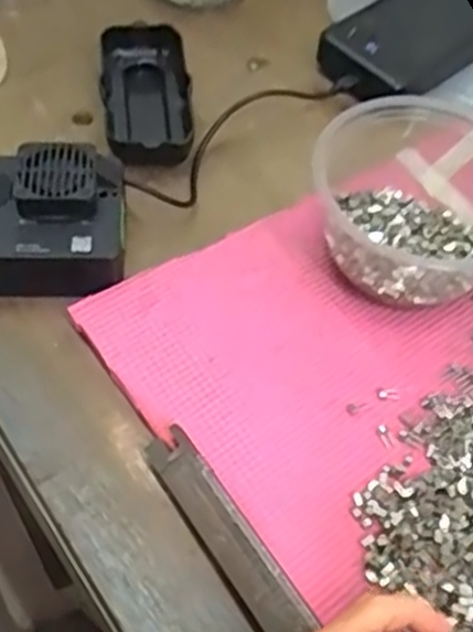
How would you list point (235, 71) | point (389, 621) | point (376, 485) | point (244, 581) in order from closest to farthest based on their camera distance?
point (389, 621)
point (244, 581)
point (376, 485)
point (235, 71)

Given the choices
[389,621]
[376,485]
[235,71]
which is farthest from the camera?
[235,71]

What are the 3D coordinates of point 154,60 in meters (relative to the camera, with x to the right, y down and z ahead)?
(-0.053, -0.165, 0.523)

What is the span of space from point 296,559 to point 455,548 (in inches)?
2.72

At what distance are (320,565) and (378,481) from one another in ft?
0.161

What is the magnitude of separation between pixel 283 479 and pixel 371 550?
5.1 centimetres

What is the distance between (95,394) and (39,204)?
100mm

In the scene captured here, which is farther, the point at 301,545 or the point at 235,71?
the point at 235,71

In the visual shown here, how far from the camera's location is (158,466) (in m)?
0.354

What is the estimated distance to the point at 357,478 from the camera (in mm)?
354

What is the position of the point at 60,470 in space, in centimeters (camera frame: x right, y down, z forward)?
(-8.2, 7.2, 36.1)

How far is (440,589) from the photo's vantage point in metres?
0.316

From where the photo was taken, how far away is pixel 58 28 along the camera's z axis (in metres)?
0.568

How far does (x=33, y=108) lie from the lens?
50.0cm

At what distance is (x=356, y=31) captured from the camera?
522 millimetres

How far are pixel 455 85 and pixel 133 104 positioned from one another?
8.63 inches

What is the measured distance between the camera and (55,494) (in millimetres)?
355

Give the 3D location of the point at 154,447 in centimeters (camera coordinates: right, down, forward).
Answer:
(-3.8, 6.1, 35.8)

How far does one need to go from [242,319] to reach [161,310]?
0.042m

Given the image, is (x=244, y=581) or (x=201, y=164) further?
(x=201, y=164)

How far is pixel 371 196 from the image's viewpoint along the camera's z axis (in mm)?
436

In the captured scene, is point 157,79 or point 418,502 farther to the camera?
point 157,79

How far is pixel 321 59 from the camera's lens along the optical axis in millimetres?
534
